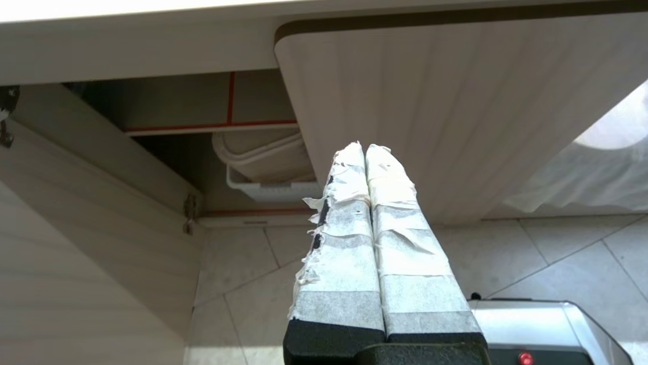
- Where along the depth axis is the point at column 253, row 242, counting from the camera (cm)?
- 118.8 centimetres
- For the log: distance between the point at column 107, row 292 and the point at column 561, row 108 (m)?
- 0.819 metres
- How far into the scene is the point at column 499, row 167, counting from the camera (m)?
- 0.674 metres
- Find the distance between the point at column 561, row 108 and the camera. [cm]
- 47.8 centimetres
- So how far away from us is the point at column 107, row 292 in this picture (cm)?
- 72.5 centimetres
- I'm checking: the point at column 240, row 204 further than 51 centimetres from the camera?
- yes
